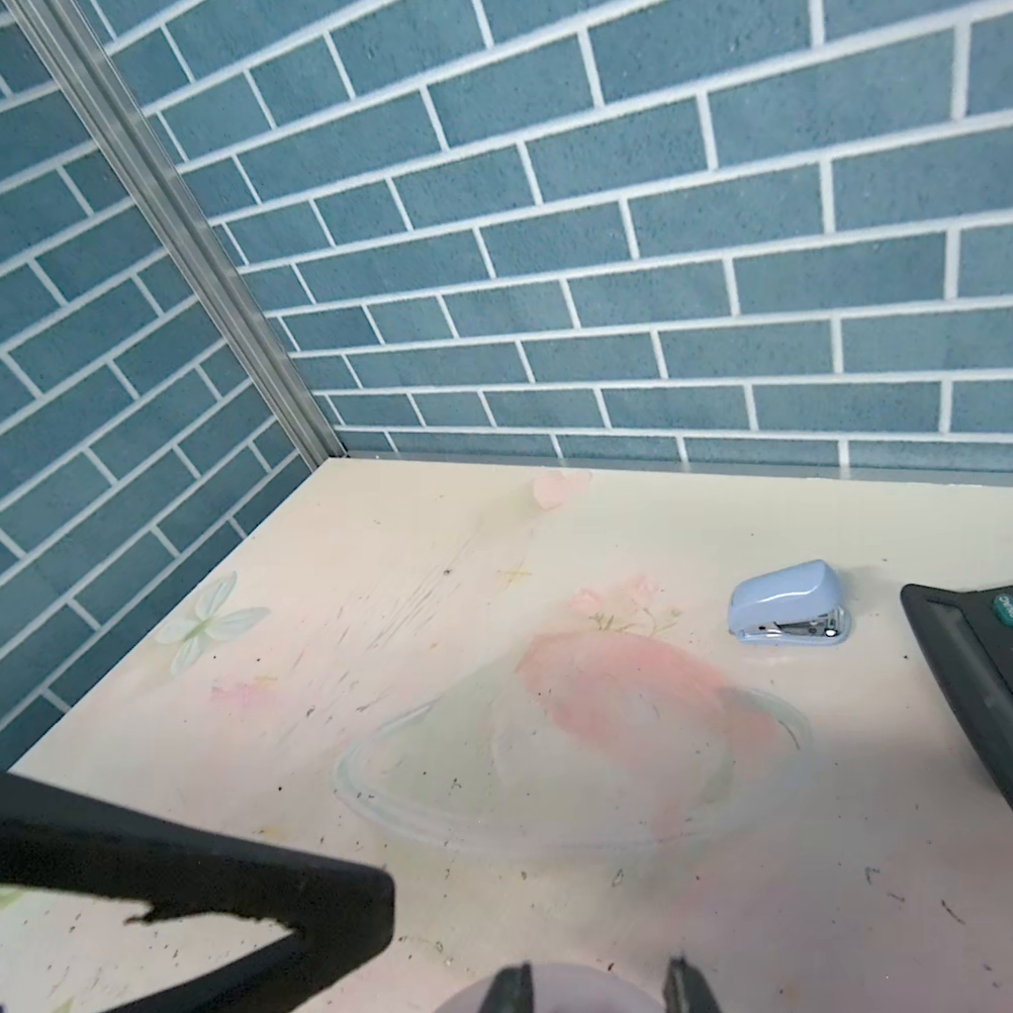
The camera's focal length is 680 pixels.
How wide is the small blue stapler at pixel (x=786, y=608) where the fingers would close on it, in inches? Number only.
2.2

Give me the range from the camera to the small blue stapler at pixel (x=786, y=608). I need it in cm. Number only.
35.9

